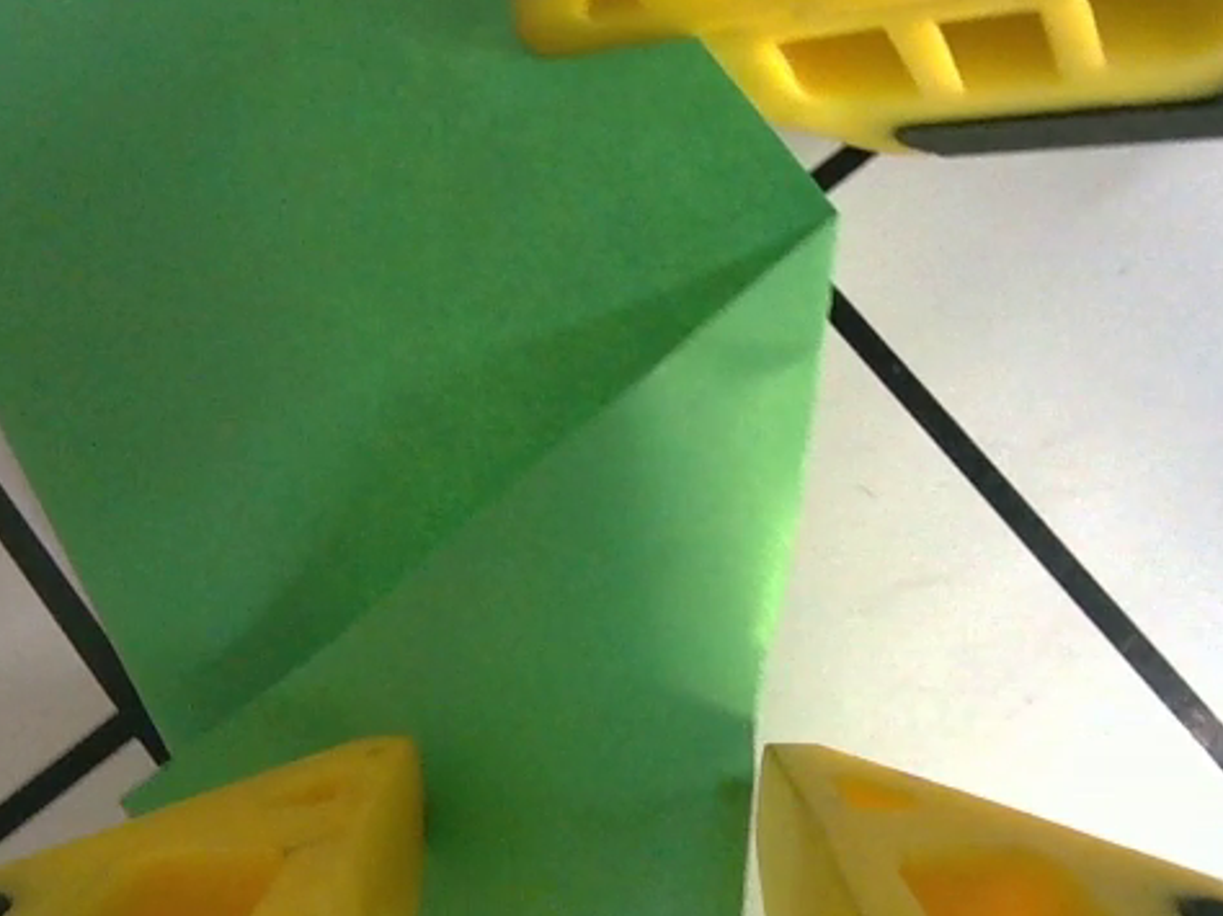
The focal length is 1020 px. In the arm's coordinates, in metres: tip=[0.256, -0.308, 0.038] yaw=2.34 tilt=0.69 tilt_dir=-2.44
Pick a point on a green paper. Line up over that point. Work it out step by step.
Green paper: at (323, 285)
Where the gripper would land: (588, 793)
Gap right in the image ≈ -0.029 m
Gap up in the image ≈ 0.053 m
Image right, in the arm's axes = (cos(yaw), sin(yaw)) = (cos(2.34), sin(2.34)) = (-0.696, 0.718)
Image up, in the arm's axes = (-sin(yaw), cos(yaw)) = (-0.718, -0.696)
Move = gap right · image right + gap up · image up = -0.029 · (-0.696, 0.718) + 0.053 · (-0.718, -0.696) = (-0.018, -0.058) m
Target = tip + move = (0.256, -0.308) + (-0.018, -0.058) = (0.238, -0.366) m
Length of the move = √((-0.018)² + (-0.058)²) = 0.061 m
Lined up before the move (within 0.02 m)? 0.061 ≥ 0.02, so no
